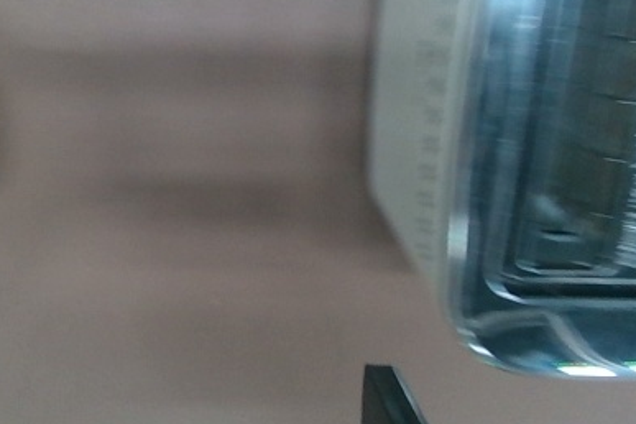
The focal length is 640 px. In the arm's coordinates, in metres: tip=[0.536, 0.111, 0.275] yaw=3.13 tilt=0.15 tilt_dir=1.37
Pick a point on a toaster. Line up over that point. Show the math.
Toaster: pixel (582, 82)
Spot straight below the gripper: (215, 127)
Gap right in the picture ≈ 0.150 m
Gap up in the picture ≈ 0.059 m
Picture right, in the arm's axes = (cos(yaw), sin(yaw)) = (cos(3.13), sin(3.13)) = (-1.000, 0.012)
Picture up, in the arm's axes = (-sin(yaw), cos(yaw)) = (-0.012, -1.000)
Move = gap right × picture right + gap up × picture up = 0.150 × (-1.000, 0.012) + 0.059 × (-0.012, -1.000) = (-0.151, -0.057) m
Target = tip + move = (0.536, 0.111) + (-0.151, -0.057) = (0.385, 0.054) m
Length of the move = √((-0.151)² + (-0.057)²) = 0.161 m
Lined up already (within 0.02 m)? 0.161 ≥ 0.02, so no
